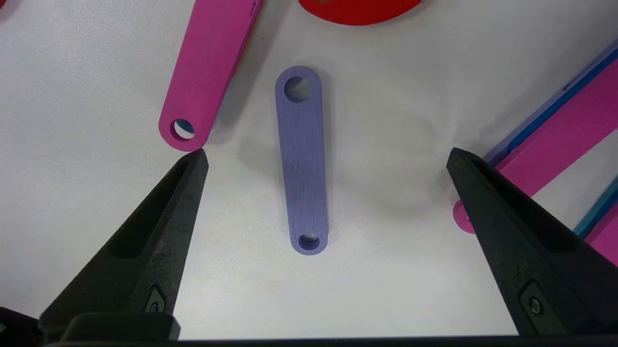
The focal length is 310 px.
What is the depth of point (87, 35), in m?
0.121
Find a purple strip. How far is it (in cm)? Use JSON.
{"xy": [302, 159], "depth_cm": 13.4}
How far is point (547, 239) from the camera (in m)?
0.079
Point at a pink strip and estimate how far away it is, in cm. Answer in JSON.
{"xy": [208, 73], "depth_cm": 11.4}
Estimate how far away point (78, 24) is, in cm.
11.9
